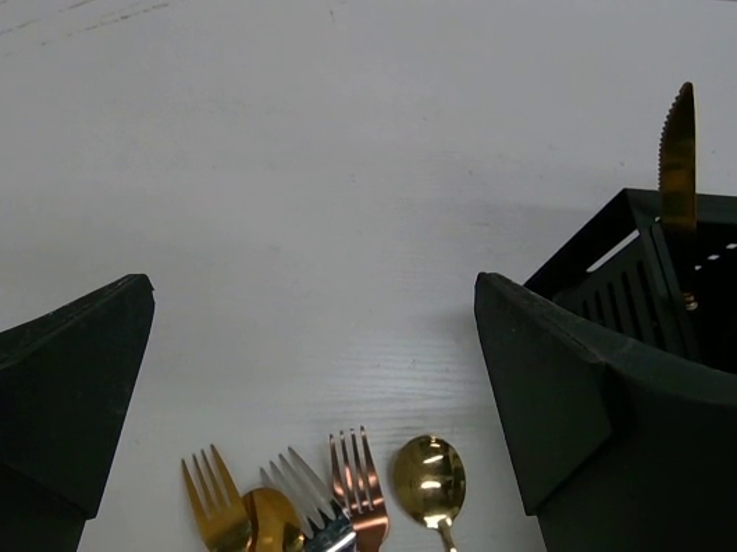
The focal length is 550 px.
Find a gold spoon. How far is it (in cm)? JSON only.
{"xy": [427, 481], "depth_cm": 28.0}
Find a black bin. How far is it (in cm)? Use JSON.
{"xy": [661, 281], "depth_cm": 22.6}
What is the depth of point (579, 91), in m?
0.46
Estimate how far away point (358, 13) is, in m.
0.48
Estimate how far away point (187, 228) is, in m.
0.36
